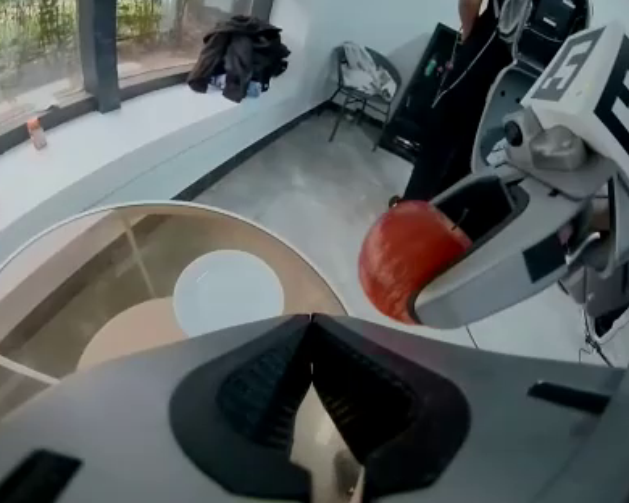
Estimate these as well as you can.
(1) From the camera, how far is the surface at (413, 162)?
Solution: 2.00 m
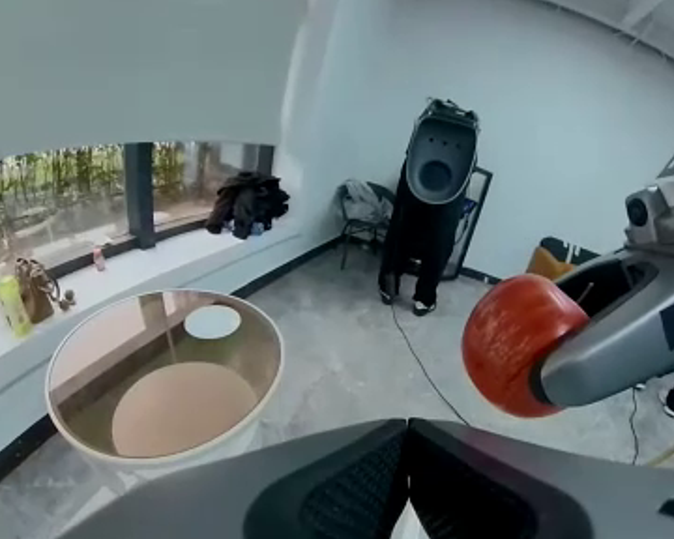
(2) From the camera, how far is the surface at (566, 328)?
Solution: 0.09 m
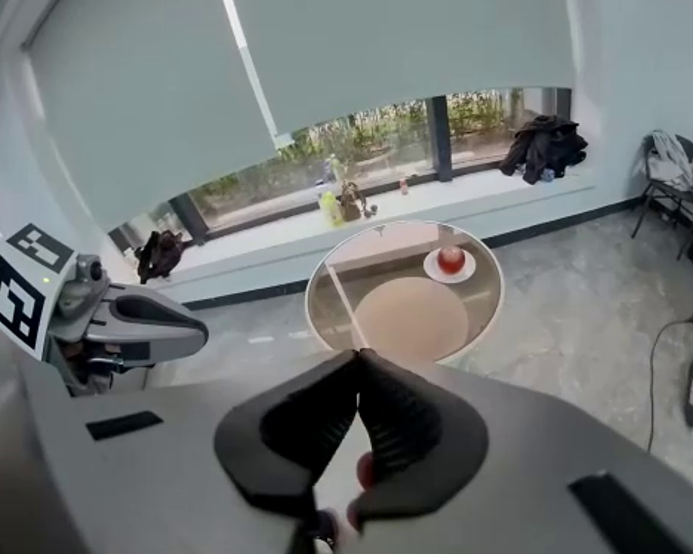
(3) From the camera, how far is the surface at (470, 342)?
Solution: 0.49 m
